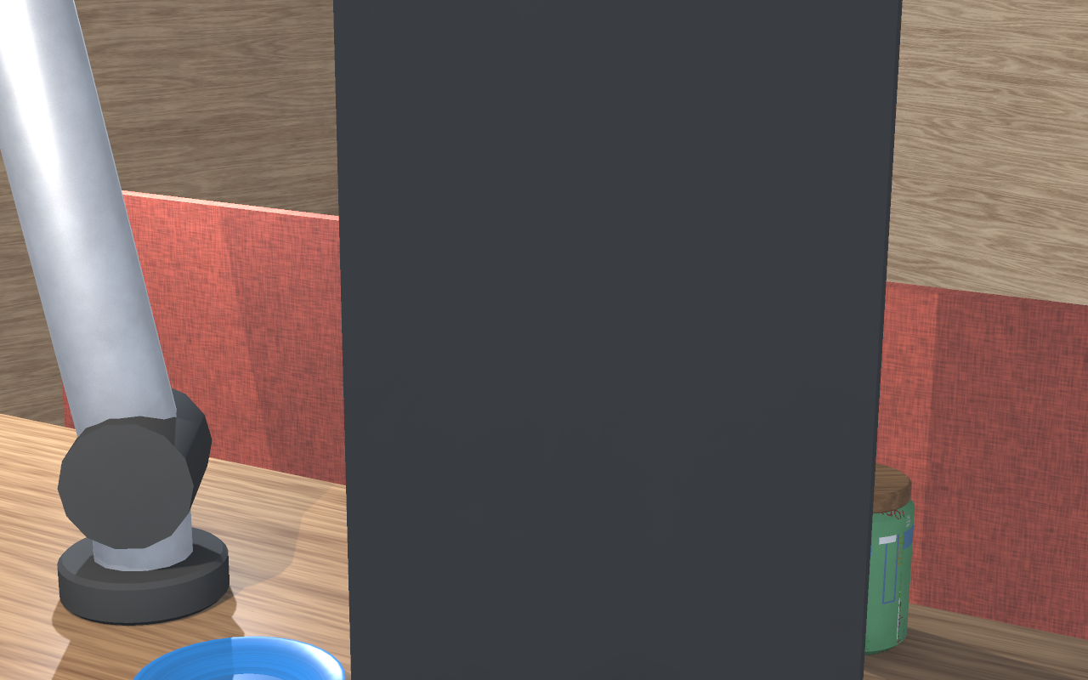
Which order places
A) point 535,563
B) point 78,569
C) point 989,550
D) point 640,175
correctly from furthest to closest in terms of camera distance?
1. point 989,550
2. point 78,569
3. point 535,563
4. point 640,175

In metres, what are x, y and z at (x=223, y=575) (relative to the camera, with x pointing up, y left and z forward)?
(-0.189, 0.257, 1.385)

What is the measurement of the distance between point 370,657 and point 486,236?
24.5 cm

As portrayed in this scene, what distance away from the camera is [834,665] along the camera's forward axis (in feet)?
3.103

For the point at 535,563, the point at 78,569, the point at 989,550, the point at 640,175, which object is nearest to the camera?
the point at 640,175

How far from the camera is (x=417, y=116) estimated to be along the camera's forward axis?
0.872 metres

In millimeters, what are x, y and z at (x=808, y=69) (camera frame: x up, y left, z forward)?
(135, -132, 862)

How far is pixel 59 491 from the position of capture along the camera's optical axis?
1318 millimetres

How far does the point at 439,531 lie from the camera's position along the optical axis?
3.052 ft

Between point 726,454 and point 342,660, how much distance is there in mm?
476

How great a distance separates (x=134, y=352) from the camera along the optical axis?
1.320m

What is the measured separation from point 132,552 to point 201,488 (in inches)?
11.42

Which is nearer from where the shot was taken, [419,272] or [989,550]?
[419,272]

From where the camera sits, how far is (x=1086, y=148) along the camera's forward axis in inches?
158.39

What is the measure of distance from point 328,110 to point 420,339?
11.236 ft

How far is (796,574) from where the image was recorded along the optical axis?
93.2cm

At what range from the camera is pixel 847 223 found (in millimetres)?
882

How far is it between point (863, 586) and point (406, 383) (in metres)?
0.269

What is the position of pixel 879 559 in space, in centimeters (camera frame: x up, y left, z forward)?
(-16.1, -24.6, 127.0)

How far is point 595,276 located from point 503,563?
0.546 feet

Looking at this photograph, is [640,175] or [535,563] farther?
[535,563]

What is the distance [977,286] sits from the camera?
4335mm
